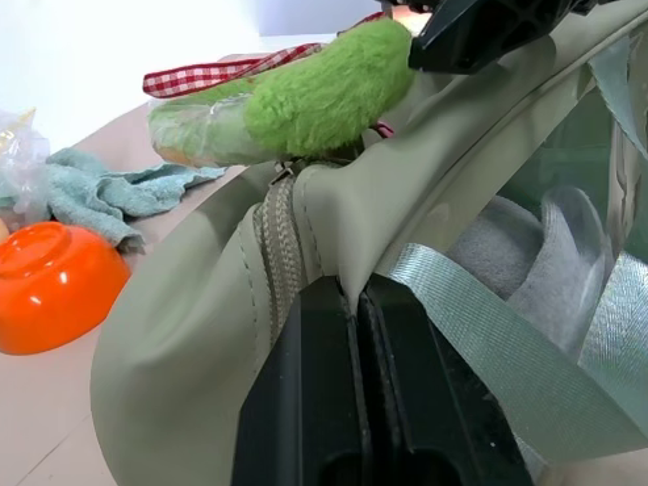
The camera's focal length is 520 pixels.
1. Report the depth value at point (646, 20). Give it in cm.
roughly 18.0 cm
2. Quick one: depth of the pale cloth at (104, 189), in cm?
roughly 42.2 cm
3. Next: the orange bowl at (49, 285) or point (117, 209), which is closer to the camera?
the orange bowl at (49, 285)
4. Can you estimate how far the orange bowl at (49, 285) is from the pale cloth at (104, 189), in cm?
roughly 12.1 cm
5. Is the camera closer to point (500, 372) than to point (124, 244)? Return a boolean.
true
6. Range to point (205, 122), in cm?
roughly 13.0 cm
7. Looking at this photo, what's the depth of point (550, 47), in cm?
roughly 14.1 cm
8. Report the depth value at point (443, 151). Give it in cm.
roughly 11.7 cm
